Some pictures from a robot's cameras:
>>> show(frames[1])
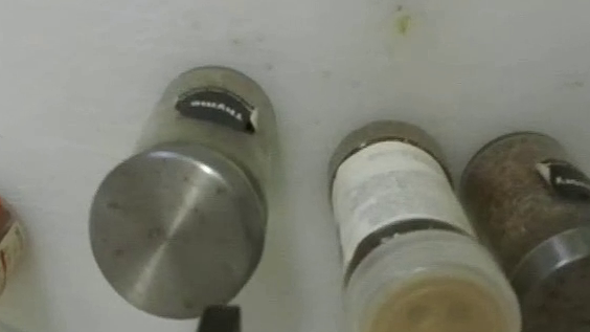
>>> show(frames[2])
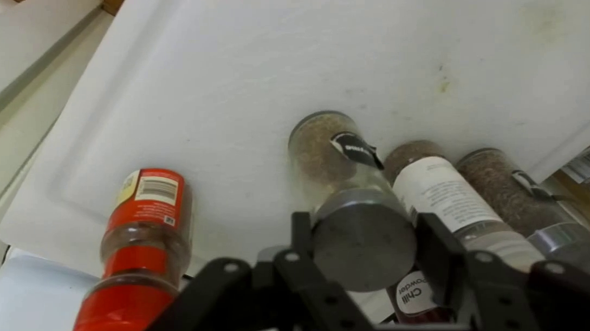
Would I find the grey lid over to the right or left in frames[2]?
Right
